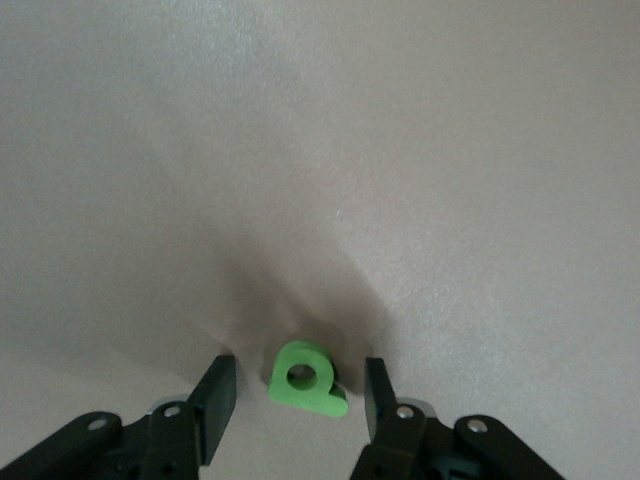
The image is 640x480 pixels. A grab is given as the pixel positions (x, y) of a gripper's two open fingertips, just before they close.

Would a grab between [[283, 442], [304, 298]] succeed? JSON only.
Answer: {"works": true}

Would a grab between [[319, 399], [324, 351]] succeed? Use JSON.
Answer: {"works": false, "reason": "too_narrow"}

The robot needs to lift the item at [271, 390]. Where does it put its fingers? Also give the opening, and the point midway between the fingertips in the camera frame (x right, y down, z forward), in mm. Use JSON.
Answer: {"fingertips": [[224, 385], [389, 371]], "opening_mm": 65, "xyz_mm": [-6, 53, 152]}

